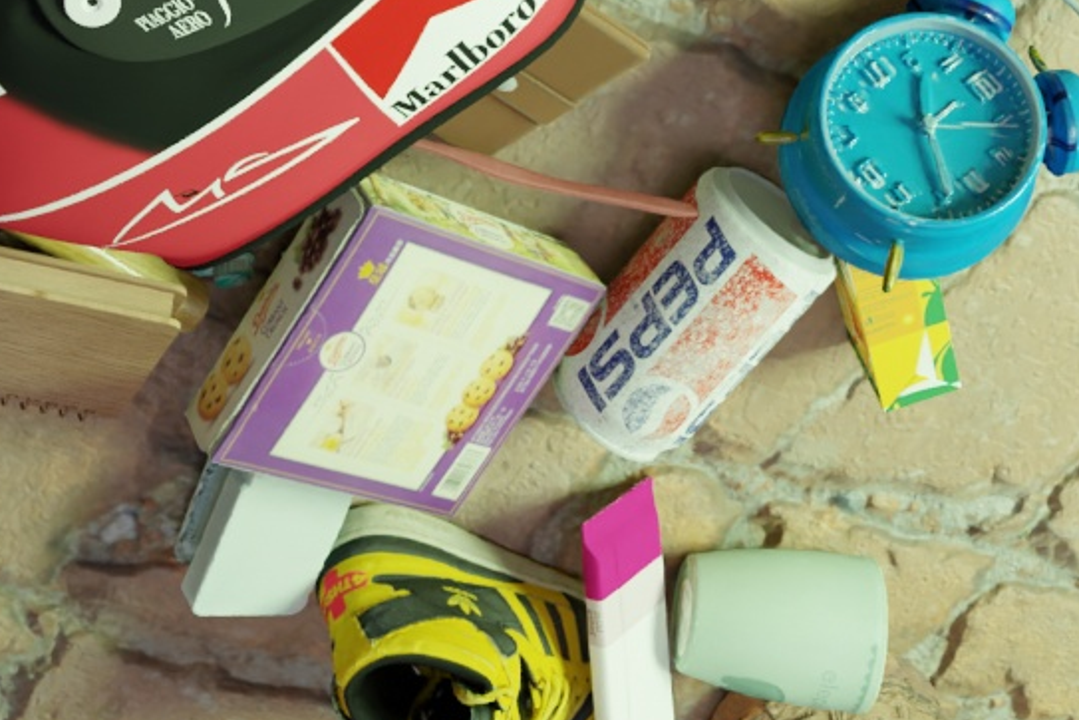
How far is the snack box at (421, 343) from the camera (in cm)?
84.1
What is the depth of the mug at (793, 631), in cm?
100.5
